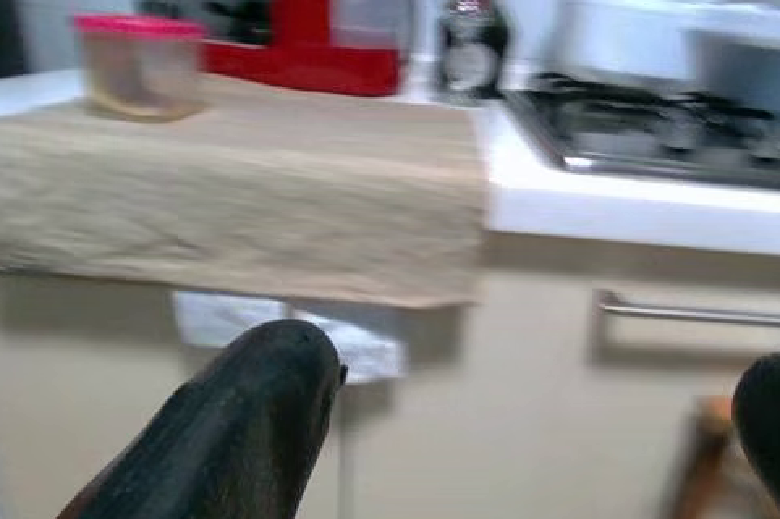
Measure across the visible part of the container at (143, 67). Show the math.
Physical span ~ 7.9 cm
Endpoints: (86, 67), (199, 67)
Span in pixels = 199 - 86 = 113 px
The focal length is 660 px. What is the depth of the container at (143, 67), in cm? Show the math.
Distance = focal length * physical span / span in pixels = 660 * 7.9 / 113 = 46.1 cm
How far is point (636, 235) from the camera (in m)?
0.459
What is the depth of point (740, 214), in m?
0.460
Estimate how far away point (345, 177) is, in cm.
42.5
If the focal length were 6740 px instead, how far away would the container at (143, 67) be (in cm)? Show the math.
Distance = focal length * physical span / span in pixels = 6740 * 7.9 / 113 = 471.2 cm
